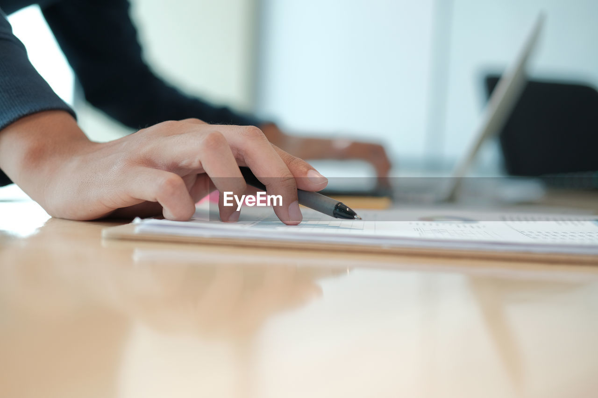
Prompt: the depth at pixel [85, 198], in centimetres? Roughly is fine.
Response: roughly 44 cm

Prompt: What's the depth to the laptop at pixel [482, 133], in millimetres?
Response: roughly 743 mm

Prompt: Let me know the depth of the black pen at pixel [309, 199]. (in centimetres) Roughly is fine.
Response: roughly 43 cm

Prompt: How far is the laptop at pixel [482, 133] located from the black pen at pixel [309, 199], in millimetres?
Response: roughly 379 mm

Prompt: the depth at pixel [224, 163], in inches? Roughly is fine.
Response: roughly 16 in

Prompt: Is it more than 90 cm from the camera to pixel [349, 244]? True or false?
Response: false

